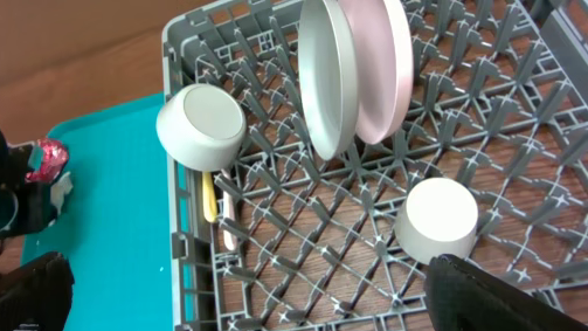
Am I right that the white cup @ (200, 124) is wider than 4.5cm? yes
